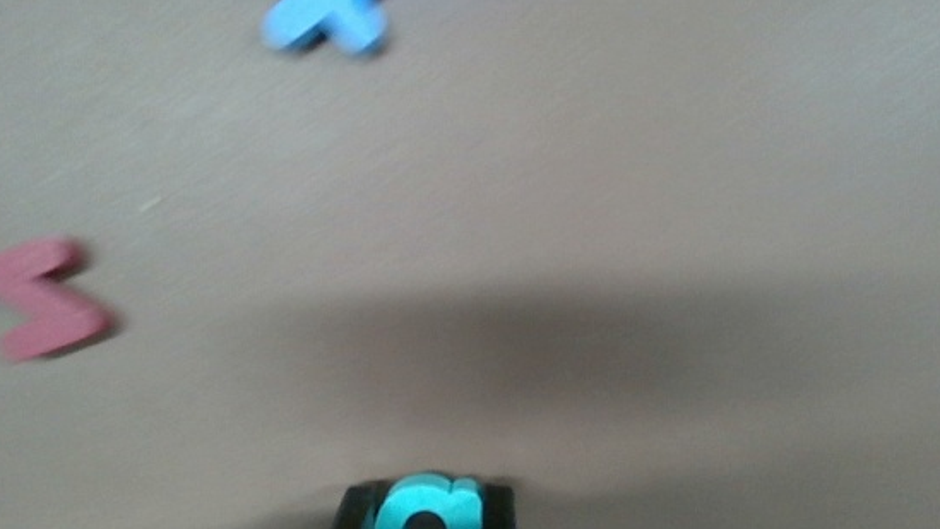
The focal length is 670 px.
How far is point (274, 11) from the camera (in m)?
0.146
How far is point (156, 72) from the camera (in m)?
0.154
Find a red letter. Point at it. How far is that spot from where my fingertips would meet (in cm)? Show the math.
Where the fingertips would meet: pixel (431, 528), depth ≈ 16.4 cm
Red letter: pixel (41, 300), depth ≈ 14.8 cm
Ahead = object depth − fingertip depth = 14.8 − 16.4 = -1.6 cm
Right of the fingertips ≈ -8.7 cm
Down from the fingertips ≈ -5.7 cm
Distance = √(ahead² + right² + down²) = √((-1.6)² + (-8.7)² + (-5.7)²) = 10.5 cm
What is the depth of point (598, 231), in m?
0.163
